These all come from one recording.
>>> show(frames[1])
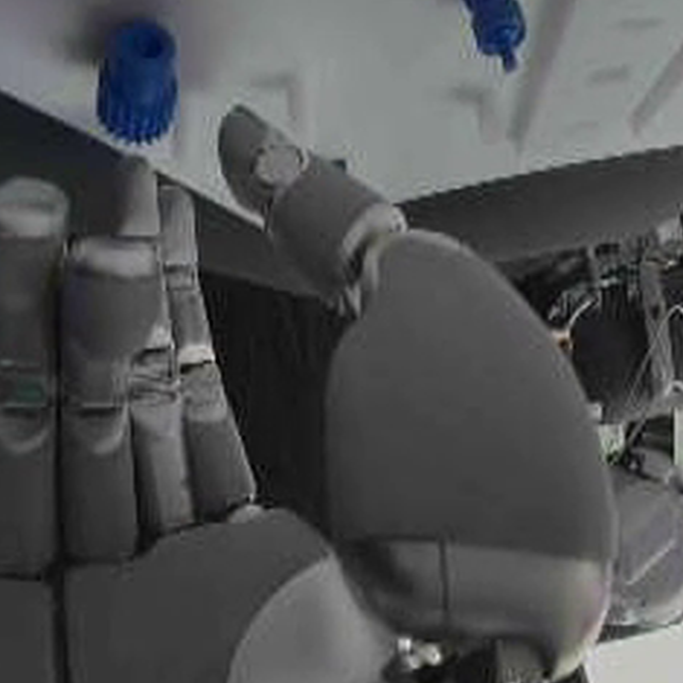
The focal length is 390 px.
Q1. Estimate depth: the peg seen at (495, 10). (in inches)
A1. 3.2

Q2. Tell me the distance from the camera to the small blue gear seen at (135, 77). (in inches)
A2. 2.8

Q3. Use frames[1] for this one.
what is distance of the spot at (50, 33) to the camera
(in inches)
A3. 2.7

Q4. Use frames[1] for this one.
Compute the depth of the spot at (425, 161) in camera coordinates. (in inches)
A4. 7.7

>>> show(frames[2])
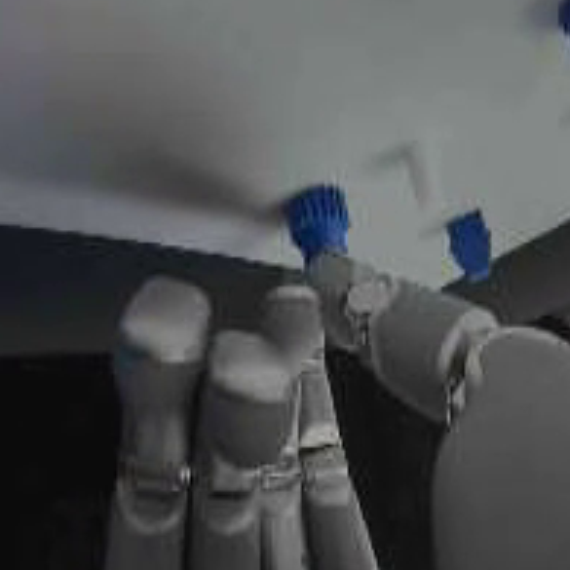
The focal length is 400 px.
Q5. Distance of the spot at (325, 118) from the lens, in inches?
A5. 4.3

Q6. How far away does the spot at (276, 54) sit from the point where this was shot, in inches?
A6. 3.5

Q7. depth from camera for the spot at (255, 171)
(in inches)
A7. 4.8

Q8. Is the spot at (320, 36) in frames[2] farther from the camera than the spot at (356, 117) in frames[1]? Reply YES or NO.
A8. NO

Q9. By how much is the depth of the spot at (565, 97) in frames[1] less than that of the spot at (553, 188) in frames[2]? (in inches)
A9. 1.3

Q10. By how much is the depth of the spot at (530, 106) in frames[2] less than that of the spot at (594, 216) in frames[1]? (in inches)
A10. 10.5

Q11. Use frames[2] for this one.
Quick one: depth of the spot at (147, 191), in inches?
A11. 4.6

